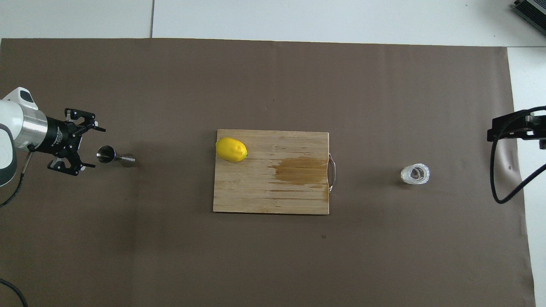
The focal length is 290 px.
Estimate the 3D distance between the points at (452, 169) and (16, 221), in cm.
129.7
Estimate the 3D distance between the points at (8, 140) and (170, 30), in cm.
59.3
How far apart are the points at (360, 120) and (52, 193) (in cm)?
94.0
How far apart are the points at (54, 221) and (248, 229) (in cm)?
56.0
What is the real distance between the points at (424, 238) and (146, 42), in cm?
103.5
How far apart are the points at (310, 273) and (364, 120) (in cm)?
48.1
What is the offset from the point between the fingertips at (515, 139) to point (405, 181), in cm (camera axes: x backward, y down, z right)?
-34.6, 10.8, -3.7
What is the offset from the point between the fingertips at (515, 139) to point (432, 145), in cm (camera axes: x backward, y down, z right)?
-37.1, -0.1, 5.6
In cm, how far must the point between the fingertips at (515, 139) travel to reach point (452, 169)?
39.1
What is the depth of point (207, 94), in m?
0.90
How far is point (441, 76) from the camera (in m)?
0.93
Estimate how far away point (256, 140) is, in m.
0.87
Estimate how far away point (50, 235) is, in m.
0.83
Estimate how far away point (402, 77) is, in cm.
92.3
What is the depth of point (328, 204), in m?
0.85
